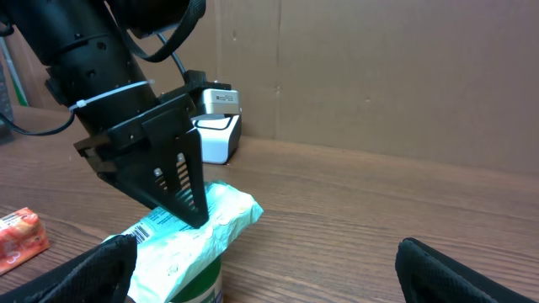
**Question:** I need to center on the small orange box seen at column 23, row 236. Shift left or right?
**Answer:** left

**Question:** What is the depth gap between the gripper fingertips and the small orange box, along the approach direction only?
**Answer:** about 16.1 centimeters

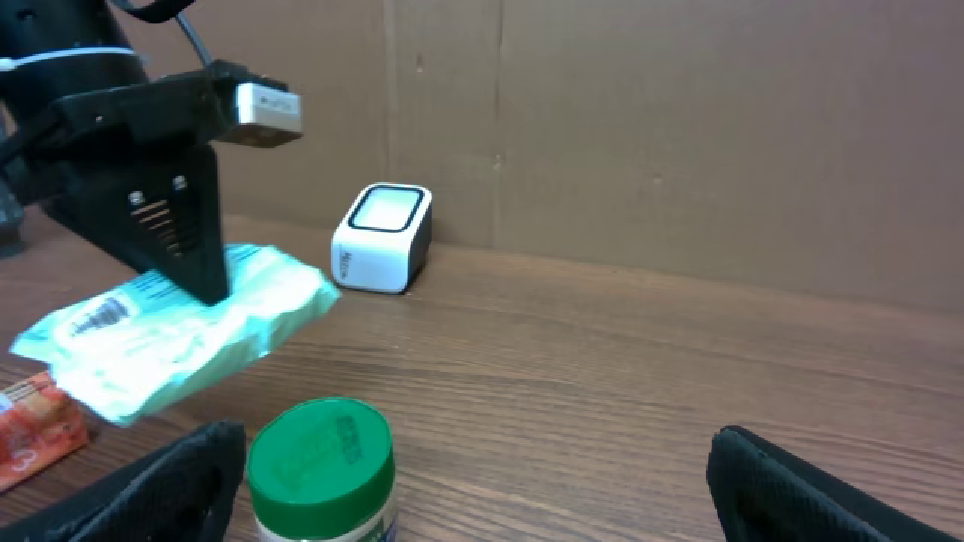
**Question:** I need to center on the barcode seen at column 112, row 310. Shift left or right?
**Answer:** left

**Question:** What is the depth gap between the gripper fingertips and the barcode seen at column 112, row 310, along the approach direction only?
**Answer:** about 11.6 centimeters

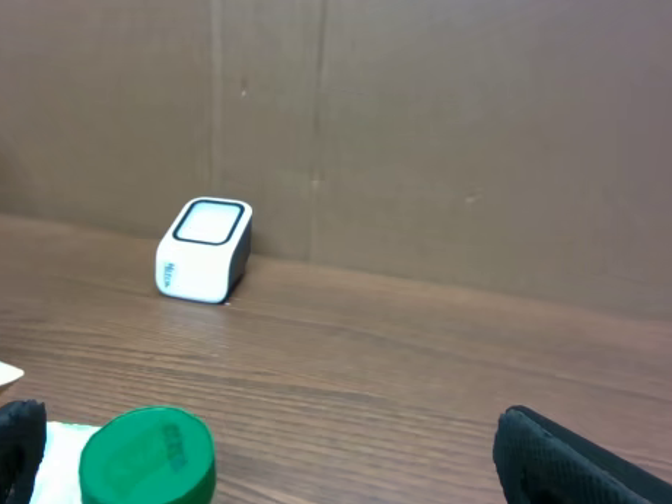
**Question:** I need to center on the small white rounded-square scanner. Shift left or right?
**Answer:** left

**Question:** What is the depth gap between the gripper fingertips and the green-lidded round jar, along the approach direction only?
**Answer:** about 8.8 centimeters

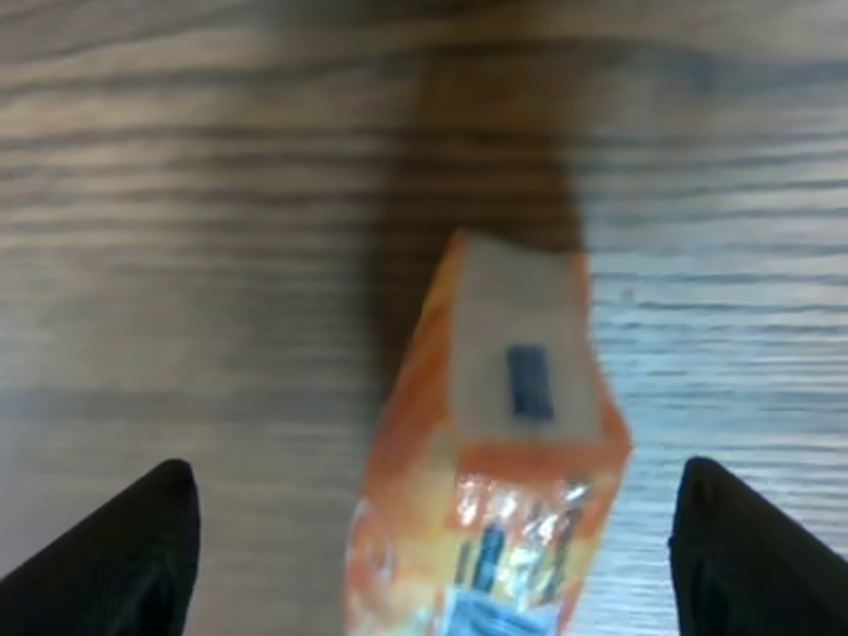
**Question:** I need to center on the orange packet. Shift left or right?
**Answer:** right

